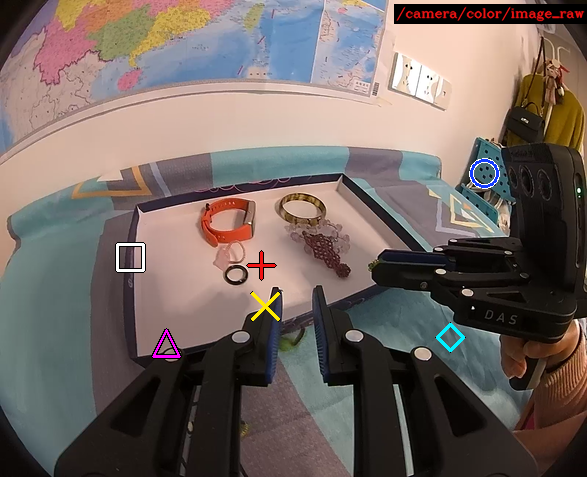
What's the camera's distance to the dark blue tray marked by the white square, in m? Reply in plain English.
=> About 0.170 metres.
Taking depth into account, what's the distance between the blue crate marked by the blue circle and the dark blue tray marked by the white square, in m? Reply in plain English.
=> Roughly 1.046 metres in a straight line.
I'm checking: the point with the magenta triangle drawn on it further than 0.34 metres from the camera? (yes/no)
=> No.
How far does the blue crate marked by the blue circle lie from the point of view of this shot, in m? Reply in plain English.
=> It's 0.630 metres away.
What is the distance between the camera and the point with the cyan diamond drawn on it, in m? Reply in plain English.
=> Its depth is about 0.177 metres.
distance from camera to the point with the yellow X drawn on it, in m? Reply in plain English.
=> Roughly 0.187 metres.
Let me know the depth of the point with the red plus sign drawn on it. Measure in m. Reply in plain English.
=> About 0.220 metres from the camera.
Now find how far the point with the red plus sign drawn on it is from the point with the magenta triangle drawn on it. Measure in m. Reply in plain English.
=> I'd say 0.118 metres.
